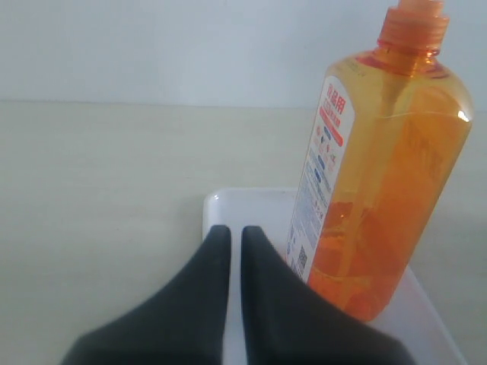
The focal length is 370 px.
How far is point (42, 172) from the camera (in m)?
0.474
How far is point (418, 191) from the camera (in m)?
0.246
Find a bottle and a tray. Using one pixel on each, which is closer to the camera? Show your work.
Bottle: at (388, 191), depth: about 24.6 cm
Tray: at (251, 206), depth: about 43.4 cm
Comparison: 24.6 < 43.4
Closer: bottle
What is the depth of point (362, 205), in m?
0.253
